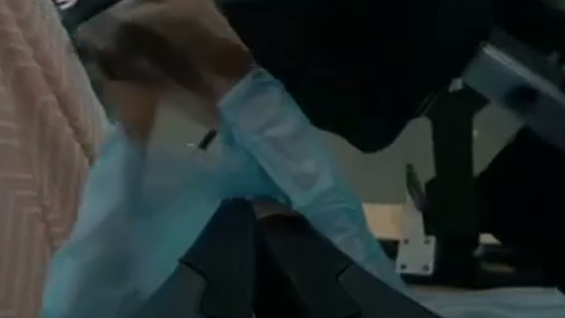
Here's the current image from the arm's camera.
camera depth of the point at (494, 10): 4.4 inches
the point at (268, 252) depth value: 3.3 inches
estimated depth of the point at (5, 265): 46.2 inches
